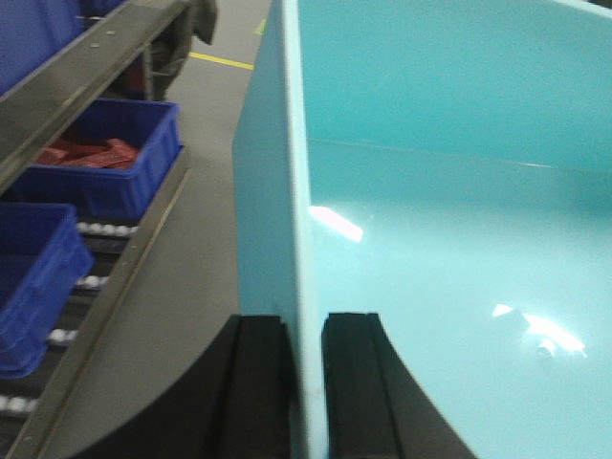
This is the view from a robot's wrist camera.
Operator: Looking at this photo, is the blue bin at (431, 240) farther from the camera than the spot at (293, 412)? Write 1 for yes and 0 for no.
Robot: 1
